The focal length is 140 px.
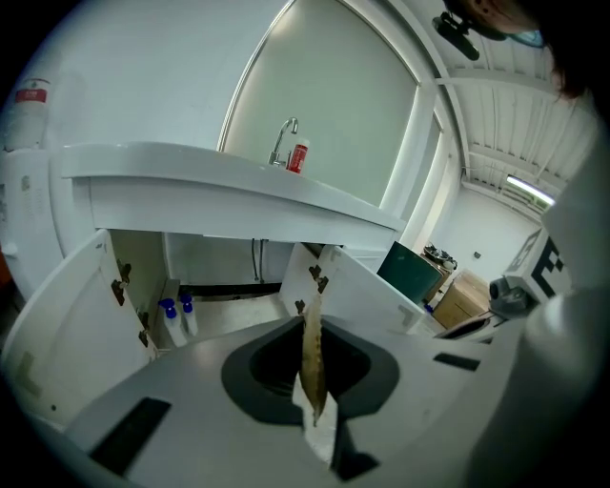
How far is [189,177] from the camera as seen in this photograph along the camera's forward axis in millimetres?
158

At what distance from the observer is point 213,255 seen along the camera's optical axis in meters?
0.702

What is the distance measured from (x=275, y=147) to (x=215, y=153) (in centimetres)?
51.1

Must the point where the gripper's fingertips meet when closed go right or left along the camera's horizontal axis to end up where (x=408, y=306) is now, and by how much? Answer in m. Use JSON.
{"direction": "right", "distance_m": 0.206}

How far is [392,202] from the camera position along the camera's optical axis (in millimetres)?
1480

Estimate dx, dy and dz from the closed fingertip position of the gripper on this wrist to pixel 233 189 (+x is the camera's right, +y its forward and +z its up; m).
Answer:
(-0.122, 0.101, 0.144)

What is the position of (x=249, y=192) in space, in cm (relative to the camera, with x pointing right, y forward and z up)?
(-9.4, 22.5, 8.9)

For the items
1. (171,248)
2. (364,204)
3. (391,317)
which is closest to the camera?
(391,317)

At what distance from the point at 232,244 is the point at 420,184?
253.8 centimetres

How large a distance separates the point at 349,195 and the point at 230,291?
894 mm

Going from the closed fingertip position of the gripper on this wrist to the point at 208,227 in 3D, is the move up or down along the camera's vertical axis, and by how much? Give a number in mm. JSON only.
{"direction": "up", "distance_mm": 85}

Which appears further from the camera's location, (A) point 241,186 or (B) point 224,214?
(B) point 224,214

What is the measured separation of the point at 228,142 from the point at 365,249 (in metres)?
0.839

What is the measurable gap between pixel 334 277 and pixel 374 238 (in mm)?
234

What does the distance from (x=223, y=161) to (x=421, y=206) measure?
110.38 inches

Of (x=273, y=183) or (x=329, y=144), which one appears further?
(x=329, y=144)

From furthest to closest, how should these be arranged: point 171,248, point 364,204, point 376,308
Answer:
point 171,248 → point 364,204 → point 376,308

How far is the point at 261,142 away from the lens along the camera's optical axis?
68.9 cm

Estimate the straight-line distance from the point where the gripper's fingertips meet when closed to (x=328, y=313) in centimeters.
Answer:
37.4

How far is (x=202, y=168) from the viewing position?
0.161 m

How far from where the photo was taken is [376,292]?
31.1 cm

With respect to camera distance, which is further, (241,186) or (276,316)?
(276,316)

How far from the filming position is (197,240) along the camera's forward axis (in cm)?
62.2

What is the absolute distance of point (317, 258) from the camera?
519 millimetres

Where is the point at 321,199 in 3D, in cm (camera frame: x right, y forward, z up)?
(3.5, 29.5, 9.6)

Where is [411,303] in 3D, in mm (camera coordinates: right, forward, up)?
(219, 246, -121)

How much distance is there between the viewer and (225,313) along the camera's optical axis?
0.555 m
